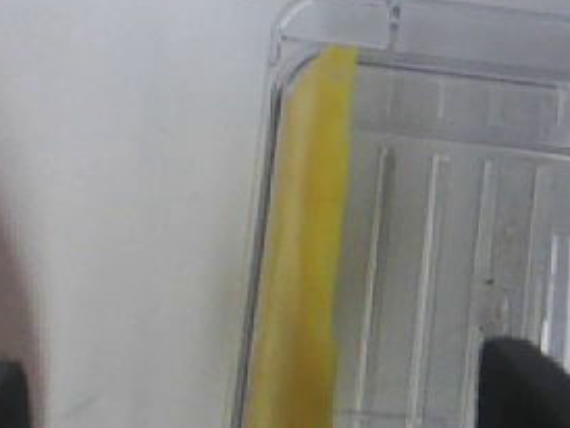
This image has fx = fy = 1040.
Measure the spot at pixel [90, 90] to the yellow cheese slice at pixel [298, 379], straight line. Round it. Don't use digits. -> Ten centimetres.
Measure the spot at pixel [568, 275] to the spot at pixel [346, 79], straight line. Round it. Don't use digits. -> Ten centimetres.
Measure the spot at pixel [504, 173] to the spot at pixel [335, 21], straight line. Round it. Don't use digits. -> Six centimetres.
